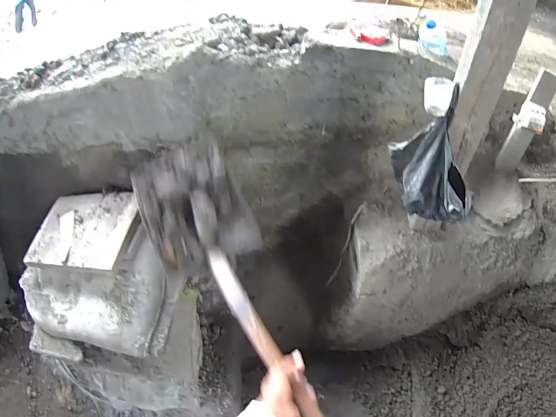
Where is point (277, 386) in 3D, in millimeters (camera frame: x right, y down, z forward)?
(-13, 301, 534)

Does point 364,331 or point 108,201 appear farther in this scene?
point 364,331

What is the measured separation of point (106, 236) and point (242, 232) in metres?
0.47

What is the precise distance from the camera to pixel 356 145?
1.17 meters

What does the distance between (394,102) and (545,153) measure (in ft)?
2.21

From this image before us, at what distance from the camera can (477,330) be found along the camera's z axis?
1.15 m

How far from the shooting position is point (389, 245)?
1.06 metres

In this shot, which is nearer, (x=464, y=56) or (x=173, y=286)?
(x=464, y=56)

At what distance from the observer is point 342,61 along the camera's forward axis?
93.9 centimetres

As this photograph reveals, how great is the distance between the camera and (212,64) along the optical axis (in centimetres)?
92.5

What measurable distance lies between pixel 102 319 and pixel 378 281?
88.2cm

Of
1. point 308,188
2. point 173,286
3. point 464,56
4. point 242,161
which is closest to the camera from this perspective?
point 464,56

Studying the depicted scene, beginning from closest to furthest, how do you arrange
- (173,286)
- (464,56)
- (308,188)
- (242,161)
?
(464,56) → (173,286) → (242,161) → (308,188)

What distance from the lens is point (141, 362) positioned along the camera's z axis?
0.92 meters

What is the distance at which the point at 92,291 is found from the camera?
926 mm

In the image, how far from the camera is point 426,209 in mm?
889

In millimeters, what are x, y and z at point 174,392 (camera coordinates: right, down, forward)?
(-393, 615, 1041)

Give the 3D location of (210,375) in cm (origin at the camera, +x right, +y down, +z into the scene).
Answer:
(-28.3, 61.7, 119.4)

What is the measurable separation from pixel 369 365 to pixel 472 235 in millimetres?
706

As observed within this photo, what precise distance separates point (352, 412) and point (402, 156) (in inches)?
41.77

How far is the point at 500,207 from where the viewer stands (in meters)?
1.01

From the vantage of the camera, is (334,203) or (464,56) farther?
(334,203)

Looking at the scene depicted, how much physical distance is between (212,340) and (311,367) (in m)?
0.45
